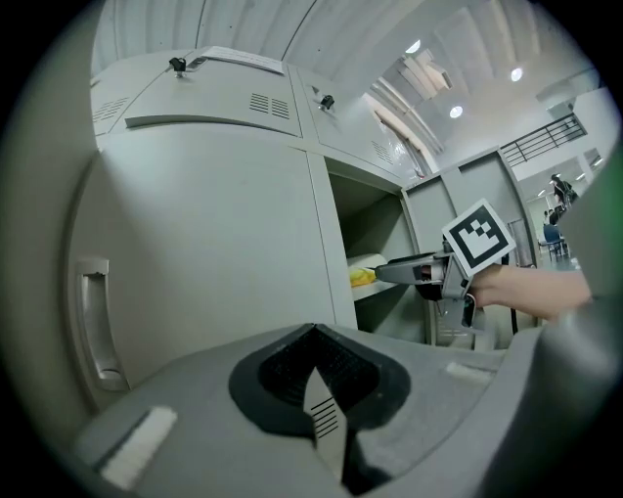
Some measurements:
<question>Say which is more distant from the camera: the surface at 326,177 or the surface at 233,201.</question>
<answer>surface at 326,177</answer>
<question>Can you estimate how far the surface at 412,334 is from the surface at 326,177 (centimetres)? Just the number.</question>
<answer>46.1</answer>
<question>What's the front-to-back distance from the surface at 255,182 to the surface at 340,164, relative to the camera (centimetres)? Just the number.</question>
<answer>8.6</answer>
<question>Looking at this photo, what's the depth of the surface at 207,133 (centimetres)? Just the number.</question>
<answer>12.3</answer>
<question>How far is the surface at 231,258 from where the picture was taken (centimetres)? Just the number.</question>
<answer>11.3</answer>
